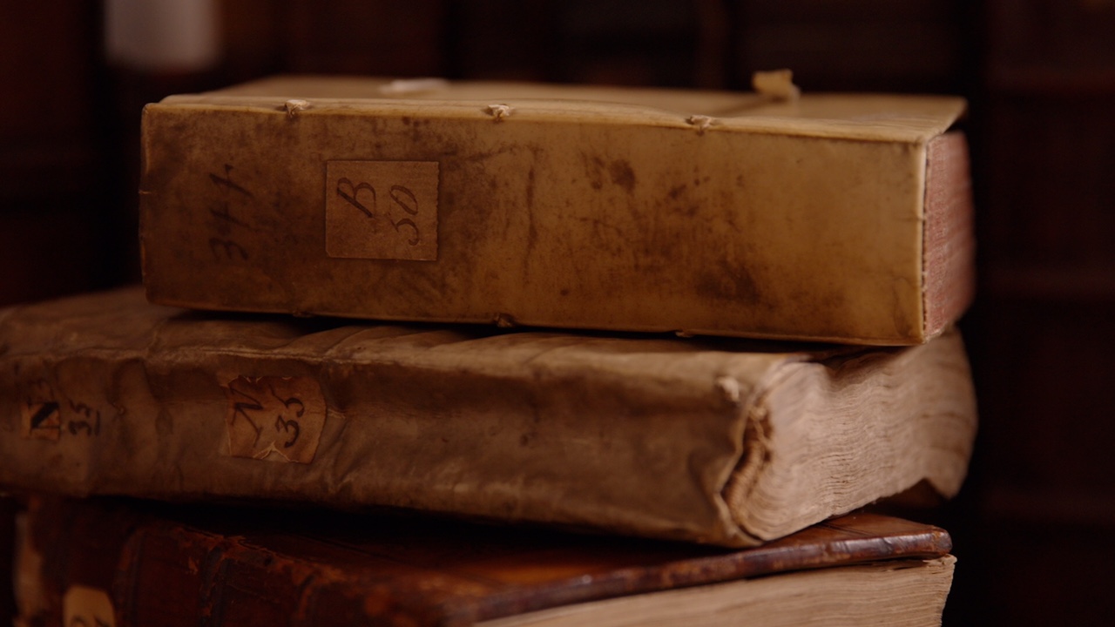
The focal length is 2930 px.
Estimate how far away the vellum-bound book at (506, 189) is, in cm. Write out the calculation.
Edges: (139, 205), (971, 205)
Physical size ≈ 21.3 cm
Apparent size = 971 - 139 = 832 px
Depth = focal length · physical size / apparent size = 2930 · 21.3 / 832 = 75.0 cm
